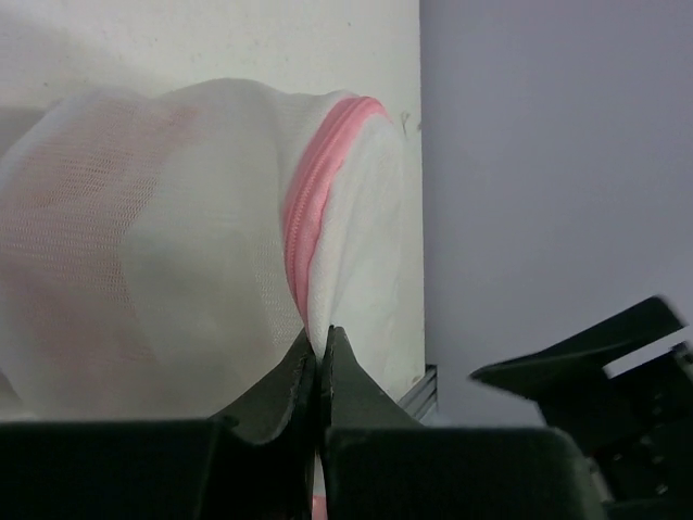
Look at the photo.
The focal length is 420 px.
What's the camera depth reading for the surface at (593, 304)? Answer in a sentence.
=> The camera is 27 in from the surface at (593, 304).
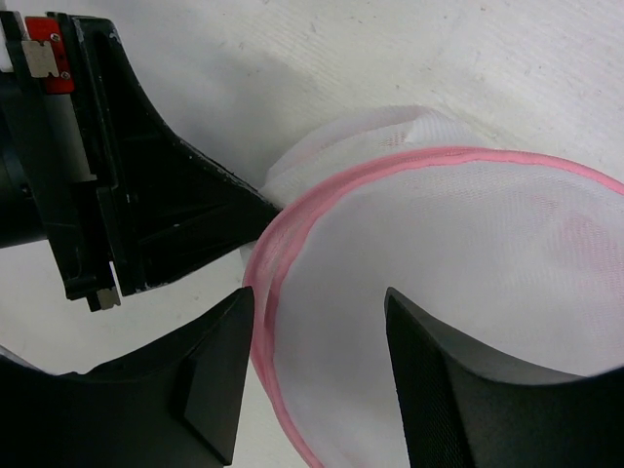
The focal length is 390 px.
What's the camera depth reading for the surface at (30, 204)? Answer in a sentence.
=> The camera is 5 in from the surface at (30, 204).
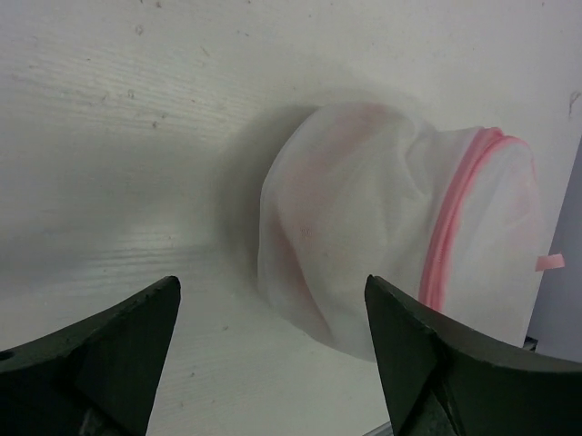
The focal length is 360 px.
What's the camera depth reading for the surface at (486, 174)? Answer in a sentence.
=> The camera is 7 in from the surface at (486, 174).
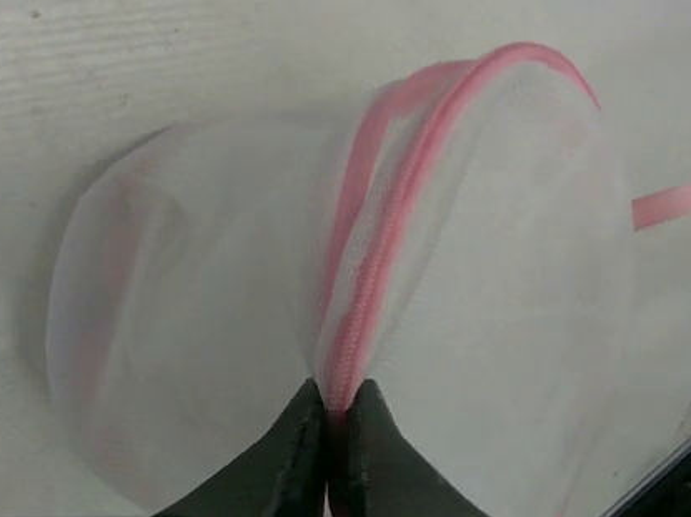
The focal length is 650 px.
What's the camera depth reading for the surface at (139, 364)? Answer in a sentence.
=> The camera is 10 in from the surface at (139, 364).
